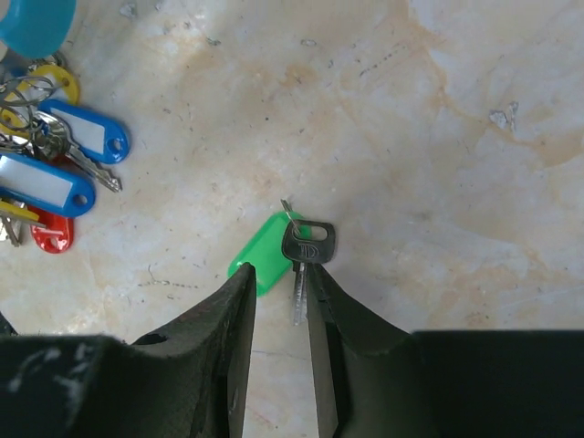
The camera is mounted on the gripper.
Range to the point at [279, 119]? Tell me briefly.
Maybe 16.0 cm.

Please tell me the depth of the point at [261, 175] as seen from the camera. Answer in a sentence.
It's 16.5 cm away.

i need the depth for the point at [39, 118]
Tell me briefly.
Around 17.0 cm.

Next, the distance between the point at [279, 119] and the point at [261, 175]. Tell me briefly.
2.7 cm or so.

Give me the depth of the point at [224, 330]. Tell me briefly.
Somewhere near 8.2 cm.

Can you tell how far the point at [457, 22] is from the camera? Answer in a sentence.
The point at [457, 22] sits about 14.3 cm away.

